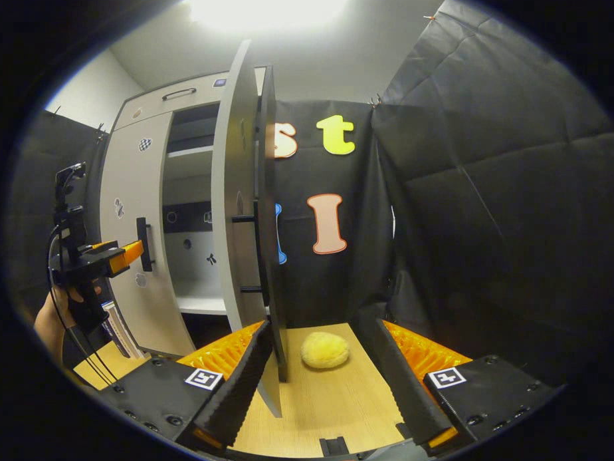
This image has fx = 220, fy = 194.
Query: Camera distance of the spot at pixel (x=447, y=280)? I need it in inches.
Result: 22.4
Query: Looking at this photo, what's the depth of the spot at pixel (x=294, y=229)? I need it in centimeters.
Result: 104.3
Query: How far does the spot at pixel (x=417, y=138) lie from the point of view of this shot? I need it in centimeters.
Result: 59.8
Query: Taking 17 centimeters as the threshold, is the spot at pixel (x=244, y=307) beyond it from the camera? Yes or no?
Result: yes
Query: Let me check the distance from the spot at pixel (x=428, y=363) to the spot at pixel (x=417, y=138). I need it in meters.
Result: 0.749
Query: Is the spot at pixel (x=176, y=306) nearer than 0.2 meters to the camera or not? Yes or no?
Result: no
